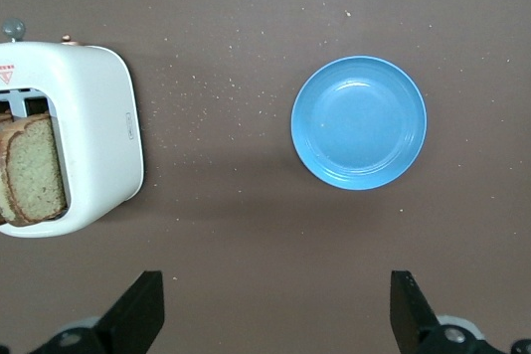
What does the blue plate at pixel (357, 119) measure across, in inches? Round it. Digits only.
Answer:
8
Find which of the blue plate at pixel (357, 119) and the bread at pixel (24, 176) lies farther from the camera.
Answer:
blue plate
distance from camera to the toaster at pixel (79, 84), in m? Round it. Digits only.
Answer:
0.43
